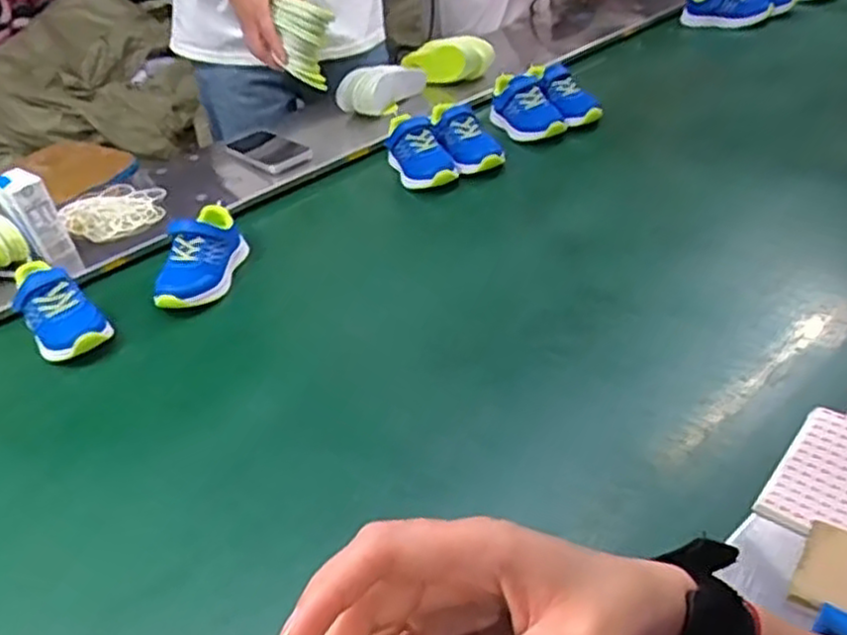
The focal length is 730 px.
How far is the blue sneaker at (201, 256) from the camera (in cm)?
89.8
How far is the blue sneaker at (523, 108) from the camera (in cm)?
117.6
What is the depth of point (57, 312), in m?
0.803
